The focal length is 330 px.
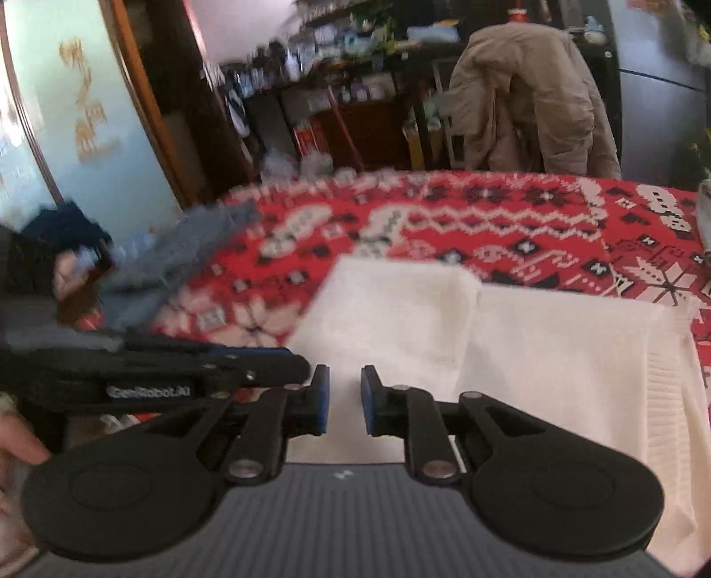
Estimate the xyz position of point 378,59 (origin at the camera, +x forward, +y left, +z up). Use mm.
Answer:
(1338, -183, 1158)

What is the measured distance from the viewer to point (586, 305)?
0.18 m

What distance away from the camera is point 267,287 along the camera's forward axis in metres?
0.34

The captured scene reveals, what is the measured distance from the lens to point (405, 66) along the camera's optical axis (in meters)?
1.22

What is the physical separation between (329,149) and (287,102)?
27.39 inches

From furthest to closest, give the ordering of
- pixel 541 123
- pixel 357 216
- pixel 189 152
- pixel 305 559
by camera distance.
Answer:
pixel 189 152
pixel 541 123
pixel 357 216
pixel 305 559

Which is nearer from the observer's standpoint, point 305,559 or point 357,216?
point 305,559

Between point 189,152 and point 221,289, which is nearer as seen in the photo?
point 221,289

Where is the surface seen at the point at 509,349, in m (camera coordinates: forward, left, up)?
(0.180, -0.102, -0.035)

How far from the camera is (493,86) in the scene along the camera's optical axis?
790 millimetres

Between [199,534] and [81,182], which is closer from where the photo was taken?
[199,534]

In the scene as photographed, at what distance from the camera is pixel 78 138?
1087mm

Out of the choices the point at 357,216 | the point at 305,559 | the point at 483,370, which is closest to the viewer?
the point at 305,559

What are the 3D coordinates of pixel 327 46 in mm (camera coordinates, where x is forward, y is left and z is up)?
(1526, 83, 1430)

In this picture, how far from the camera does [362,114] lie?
1.56 metres

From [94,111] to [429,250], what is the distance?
5.866 ft

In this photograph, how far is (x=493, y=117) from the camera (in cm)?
86.5

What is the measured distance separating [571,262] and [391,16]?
173.7cm

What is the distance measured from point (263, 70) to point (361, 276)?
85.60 inches

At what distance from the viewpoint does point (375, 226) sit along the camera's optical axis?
0.38 m

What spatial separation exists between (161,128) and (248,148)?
2.187 feet

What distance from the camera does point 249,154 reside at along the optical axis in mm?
2014

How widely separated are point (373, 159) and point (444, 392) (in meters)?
1.73
